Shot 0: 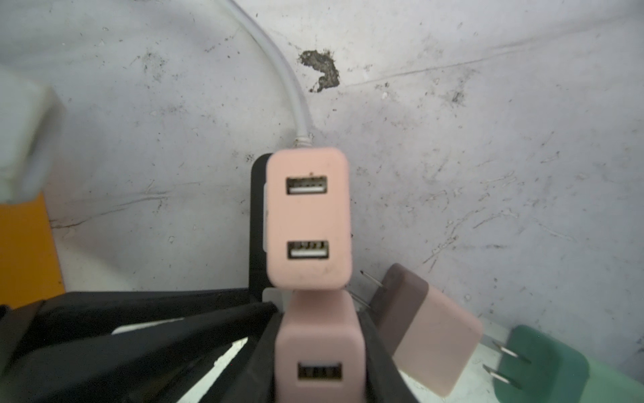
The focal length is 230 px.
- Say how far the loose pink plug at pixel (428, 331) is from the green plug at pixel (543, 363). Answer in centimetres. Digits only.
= 5.7
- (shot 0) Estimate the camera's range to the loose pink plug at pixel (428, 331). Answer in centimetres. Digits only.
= 10.8
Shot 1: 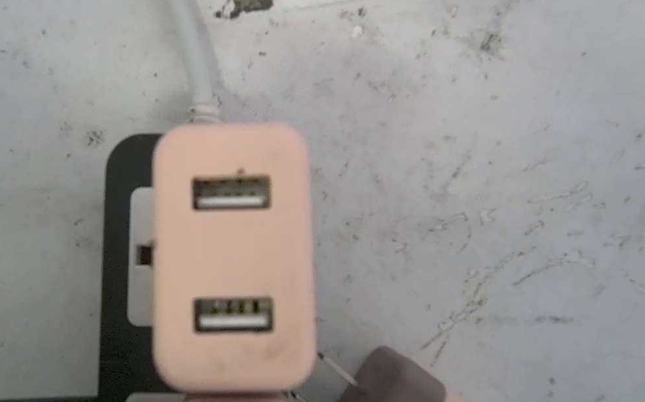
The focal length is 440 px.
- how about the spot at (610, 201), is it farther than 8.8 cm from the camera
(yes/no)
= yes
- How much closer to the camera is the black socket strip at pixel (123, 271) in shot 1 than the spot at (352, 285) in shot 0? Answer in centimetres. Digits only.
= 3.1
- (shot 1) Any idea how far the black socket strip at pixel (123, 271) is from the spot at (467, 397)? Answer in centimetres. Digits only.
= 11.3
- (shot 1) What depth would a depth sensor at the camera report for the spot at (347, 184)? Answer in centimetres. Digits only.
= 15.3
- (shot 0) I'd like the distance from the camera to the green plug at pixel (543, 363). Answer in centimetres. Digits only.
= 10.8
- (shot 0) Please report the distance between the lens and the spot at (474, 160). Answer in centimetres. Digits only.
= 13.9
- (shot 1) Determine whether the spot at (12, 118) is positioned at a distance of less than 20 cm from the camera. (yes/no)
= yes
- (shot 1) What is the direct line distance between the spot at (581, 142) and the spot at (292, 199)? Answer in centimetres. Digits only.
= 13.4
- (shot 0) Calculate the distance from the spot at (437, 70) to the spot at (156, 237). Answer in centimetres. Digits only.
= 21.1
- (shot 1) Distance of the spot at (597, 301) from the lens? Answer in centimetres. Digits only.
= 16.3
